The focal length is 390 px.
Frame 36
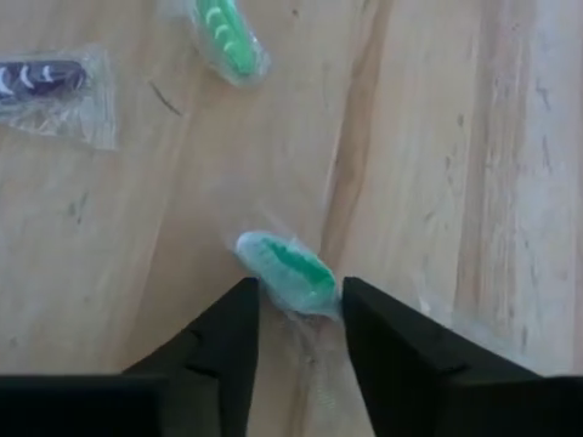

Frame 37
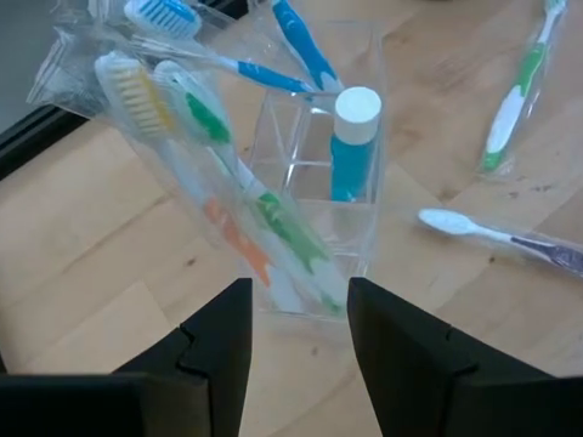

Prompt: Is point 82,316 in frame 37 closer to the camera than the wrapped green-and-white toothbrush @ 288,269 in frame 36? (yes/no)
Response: no

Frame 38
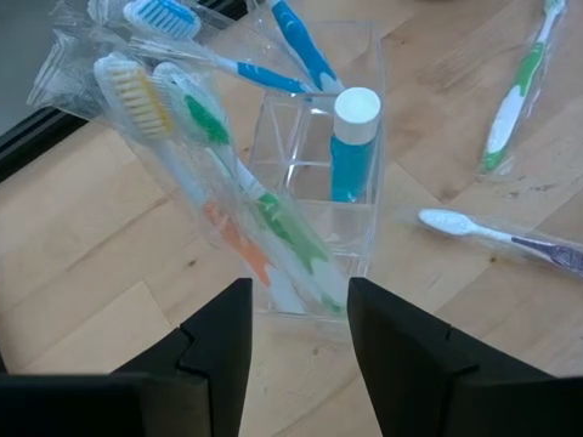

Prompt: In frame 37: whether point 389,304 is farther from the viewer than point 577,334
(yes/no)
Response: no

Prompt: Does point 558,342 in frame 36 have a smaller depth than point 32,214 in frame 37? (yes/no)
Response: yes

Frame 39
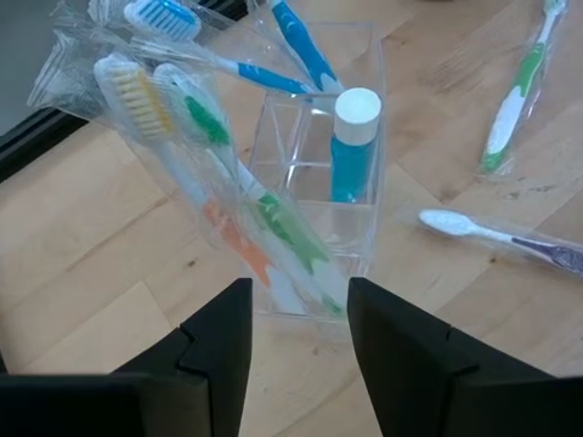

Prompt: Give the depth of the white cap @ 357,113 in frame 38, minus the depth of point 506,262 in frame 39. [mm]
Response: -56

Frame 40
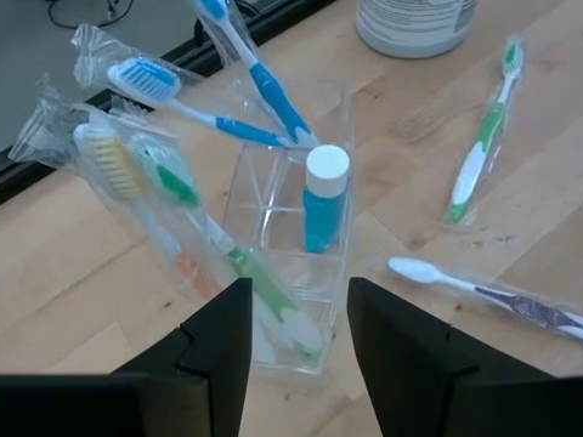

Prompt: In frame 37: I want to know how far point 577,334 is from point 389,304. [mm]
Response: 209

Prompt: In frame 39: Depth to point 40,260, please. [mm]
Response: 288

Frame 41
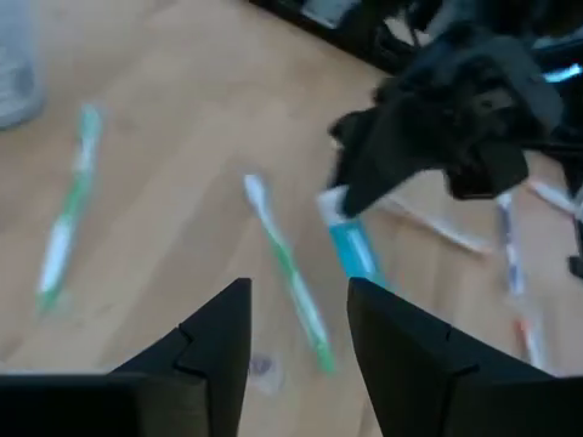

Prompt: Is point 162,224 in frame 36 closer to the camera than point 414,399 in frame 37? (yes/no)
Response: no

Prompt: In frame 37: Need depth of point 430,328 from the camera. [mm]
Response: 76

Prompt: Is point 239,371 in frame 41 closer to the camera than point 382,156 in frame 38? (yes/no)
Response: yes

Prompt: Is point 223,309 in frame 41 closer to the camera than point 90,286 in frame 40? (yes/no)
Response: yes

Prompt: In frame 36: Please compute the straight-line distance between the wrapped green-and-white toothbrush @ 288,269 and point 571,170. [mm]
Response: 107

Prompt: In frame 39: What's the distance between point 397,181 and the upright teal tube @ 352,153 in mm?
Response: 78

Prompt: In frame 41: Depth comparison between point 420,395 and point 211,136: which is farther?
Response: point 211,136

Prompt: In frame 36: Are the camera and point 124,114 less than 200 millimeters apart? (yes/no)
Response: yes

